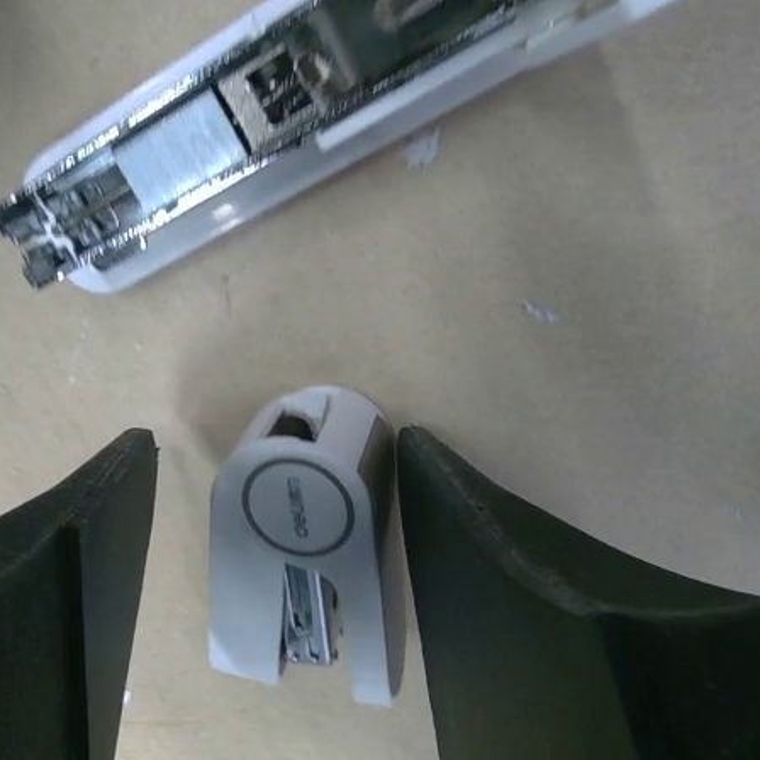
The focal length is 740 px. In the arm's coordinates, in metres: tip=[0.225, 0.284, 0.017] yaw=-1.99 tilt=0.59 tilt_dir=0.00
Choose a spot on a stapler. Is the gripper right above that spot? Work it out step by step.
Stapler: at (307, 540)
Going straight down, the gripper lands at: (275, 440)
Gap right in the picture: about 0.011 m
Gap up in the picture: about -0.009 m
Picture right, in the arm's axes = (cos(yaw), sin(yaw)) = (cos(-1.99), sin(-1.99)) = (-0.407, -0.913)
Picture up, in the arm's axes = (-sin(yaw), cos(yaw)) = (0.913, -0.407)
Move = gap right * picture right + gap up * picture up = 0.011 * (-0.407, -0.913) + (-0.009) * (0.913, -0.407) = (-0.013, -0.006) m
Goal = tip + move = (0.225, 0.284) + (-0.013, -0.006) = (0.212, 0.278) m
Distance to move = sqrt((-0.013)^2 + (-0.006)^2) = 0.014 m
Lined up (within 0.02 m)? 0.014 < 0.02, so yes
